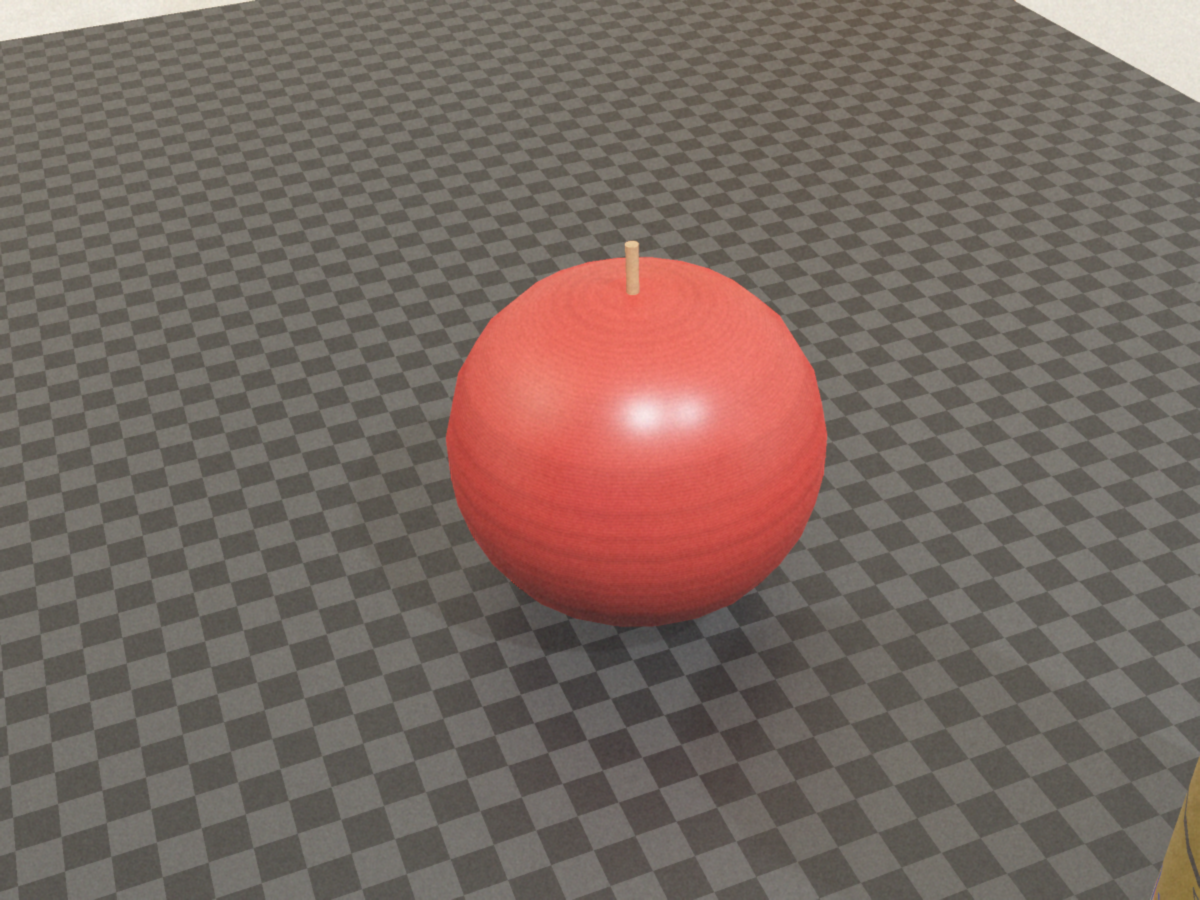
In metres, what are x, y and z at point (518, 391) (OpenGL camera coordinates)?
(-0.015, 0.011, -0.259)

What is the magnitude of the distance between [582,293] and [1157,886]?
0.468ft

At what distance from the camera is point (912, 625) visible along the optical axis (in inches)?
11.55

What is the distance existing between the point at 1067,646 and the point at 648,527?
0.097 meters

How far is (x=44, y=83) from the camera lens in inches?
21.16

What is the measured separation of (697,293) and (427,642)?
93 mm

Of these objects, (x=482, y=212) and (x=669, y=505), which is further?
(x=482, y=212)

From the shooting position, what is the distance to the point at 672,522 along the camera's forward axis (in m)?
0.254

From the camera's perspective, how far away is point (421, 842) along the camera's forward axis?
25.4cm

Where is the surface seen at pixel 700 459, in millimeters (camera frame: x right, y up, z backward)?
(18, -2, -252)

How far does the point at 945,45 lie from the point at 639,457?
0.351m

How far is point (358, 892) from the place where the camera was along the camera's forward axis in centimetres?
24.6

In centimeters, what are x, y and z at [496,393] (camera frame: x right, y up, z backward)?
(-1.9, 1.1, -26.3)

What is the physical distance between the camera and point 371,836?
255 mm

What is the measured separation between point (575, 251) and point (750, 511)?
0.182 meters

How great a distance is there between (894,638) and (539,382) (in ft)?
0.310

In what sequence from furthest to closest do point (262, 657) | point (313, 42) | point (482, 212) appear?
point (313, 42)
point (482, 212)
point (262, 657)

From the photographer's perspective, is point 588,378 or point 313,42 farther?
point 313,42

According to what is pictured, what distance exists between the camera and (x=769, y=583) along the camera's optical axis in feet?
1.000

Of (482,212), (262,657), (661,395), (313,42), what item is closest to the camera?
(661,395)

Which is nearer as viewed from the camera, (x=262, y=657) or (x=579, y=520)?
(x=579, y=520)

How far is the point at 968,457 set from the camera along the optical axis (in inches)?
13.28

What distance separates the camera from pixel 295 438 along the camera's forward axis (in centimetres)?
35.2
